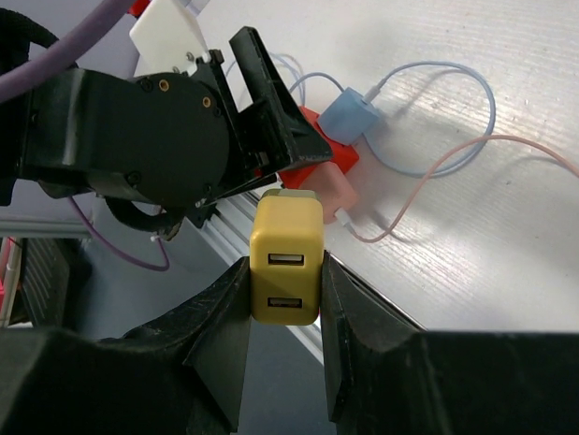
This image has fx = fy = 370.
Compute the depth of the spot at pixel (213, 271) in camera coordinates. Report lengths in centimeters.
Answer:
The range from the camera to the spot at pixel (213, 271) is 51.3cm.
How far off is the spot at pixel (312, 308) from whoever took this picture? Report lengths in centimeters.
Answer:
Measured from the camera, the spot at pixel (312, 308) is 9.1cm away.
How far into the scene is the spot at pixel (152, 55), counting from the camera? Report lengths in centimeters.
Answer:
The spot at pixel (152, 55) has a depth from the camera of 26.6cm.
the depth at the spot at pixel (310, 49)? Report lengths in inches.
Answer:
From the lens, the spot at pixel (310, 49) is about 16.5in away.
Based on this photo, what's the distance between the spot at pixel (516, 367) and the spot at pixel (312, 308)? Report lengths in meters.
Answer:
The segment joining the spot at pixel (516, 367) and the spot at pixel (312, 308) has a length of 0.062m.
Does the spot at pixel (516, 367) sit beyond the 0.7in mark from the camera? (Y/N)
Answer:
Y
